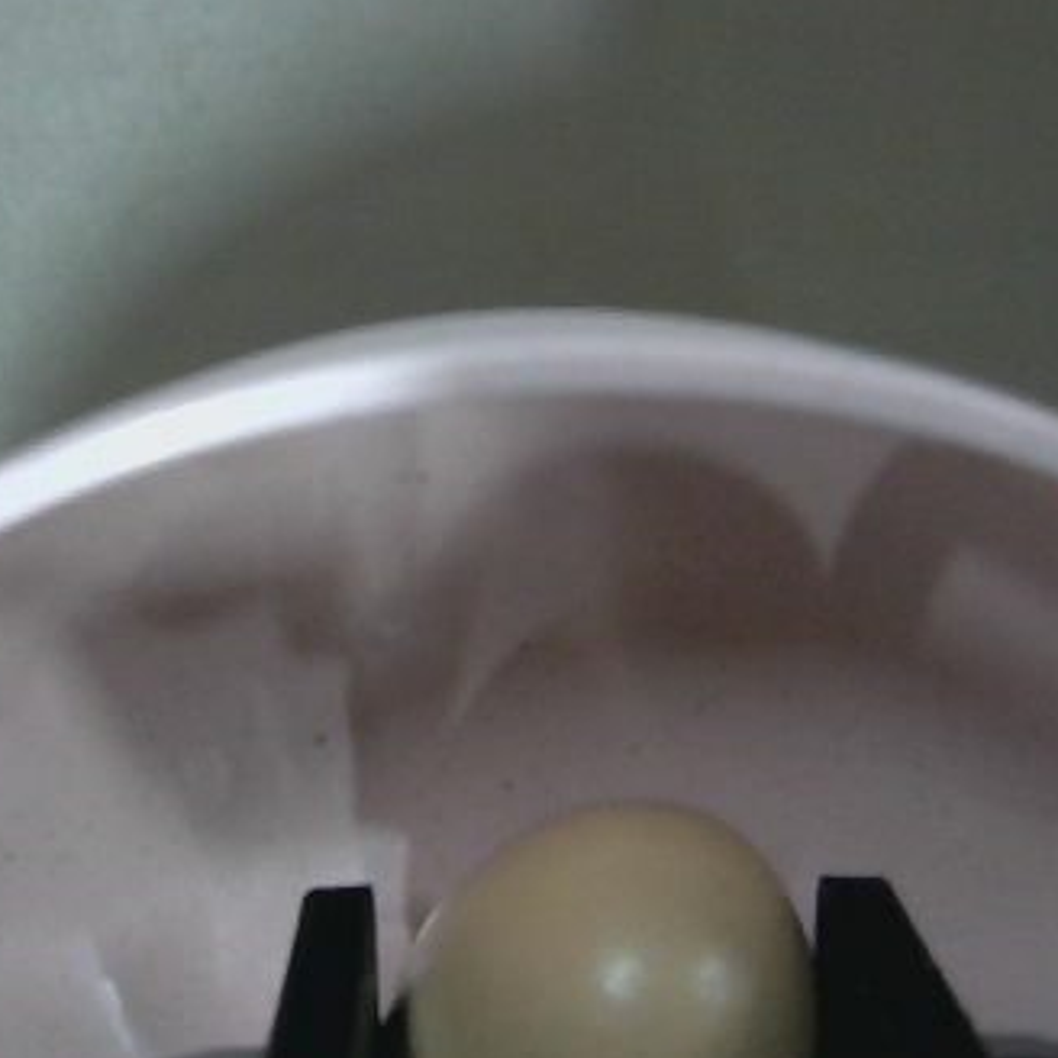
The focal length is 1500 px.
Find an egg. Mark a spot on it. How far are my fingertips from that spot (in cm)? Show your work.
Where the fingertips would meet: at (592, 974), depth ≈ 16.0 cm
Egg: at (608, 998), depth ≈ 13.9 cm
Ahead = object depth - fingertip depth = 13.9 - 16.0 = -2.1 cm
Right of the fingertips ≈ 0.0 cm
Down from the fingertips ≈ -0.5 cm
Total distance = √(ahead² + right² + down²) = √((-2.1)² + 0.0² + (-0.5)²) = 2.2 cm
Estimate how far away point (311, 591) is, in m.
0.16
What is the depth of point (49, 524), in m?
0.16
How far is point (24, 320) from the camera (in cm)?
15.5
